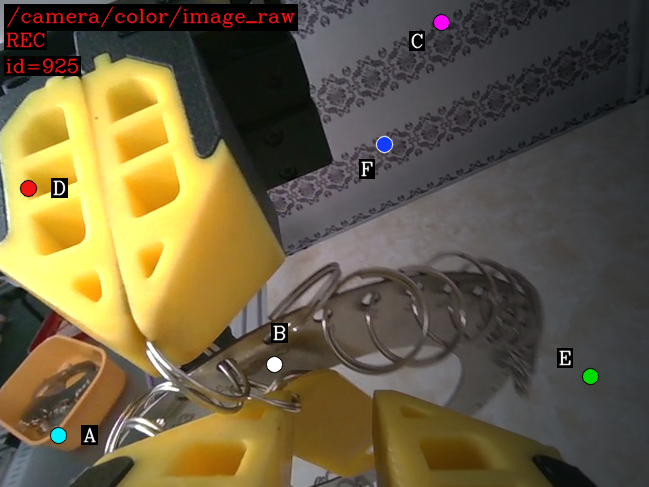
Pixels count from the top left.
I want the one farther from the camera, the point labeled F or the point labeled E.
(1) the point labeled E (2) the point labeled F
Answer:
(2)
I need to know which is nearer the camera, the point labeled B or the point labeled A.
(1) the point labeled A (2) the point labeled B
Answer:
(2)
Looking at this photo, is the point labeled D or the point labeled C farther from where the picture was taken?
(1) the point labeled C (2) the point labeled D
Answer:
(1)
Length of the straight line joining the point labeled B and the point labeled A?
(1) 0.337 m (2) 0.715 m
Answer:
(2)
